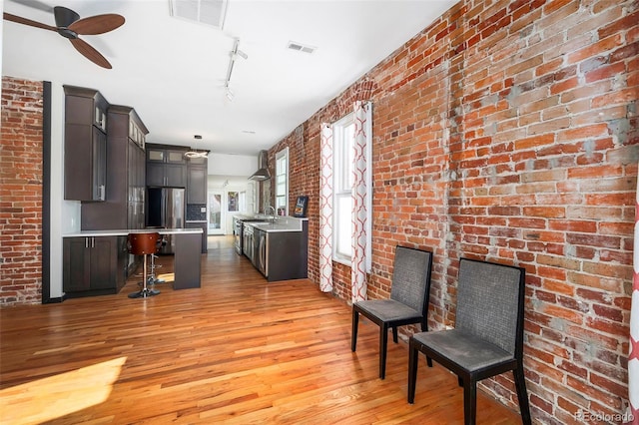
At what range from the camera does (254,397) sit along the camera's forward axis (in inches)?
82.4

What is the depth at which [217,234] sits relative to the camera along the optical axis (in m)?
12.8

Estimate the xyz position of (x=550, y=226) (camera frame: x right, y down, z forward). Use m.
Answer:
(1.37, 0.09, 1.76)

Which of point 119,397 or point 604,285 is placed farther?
point 119,397

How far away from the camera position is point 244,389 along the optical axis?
7.14 ft

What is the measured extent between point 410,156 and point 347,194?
4.75 feet

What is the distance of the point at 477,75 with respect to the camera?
2213 millimetres

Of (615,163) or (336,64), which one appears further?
(336,64)

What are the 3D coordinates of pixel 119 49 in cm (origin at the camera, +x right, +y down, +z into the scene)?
(-206, -168, 307)

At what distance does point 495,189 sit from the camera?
2.08 meters

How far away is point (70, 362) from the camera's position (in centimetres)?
251

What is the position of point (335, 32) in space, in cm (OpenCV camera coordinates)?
(15, -168, 278)

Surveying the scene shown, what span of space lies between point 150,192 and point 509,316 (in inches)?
318

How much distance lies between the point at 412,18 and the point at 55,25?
3238 millimetres

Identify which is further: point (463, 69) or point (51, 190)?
point (51, 190)

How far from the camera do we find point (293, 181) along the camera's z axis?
630 cm

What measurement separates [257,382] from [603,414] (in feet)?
6.84

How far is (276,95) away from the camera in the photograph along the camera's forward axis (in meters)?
4.34

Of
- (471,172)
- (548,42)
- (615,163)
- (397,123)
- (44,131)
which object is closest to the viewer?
(615,163)

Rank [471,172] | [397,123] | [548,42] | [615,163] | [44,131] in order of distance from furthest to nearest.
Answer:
[44,131]
[397,123]
[471,172]
[548,42]
[615,163]

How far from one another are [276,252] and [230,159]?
509 cm

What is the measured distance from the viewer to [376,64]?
3.37 m

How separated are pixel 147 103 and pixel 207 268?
10.6ft
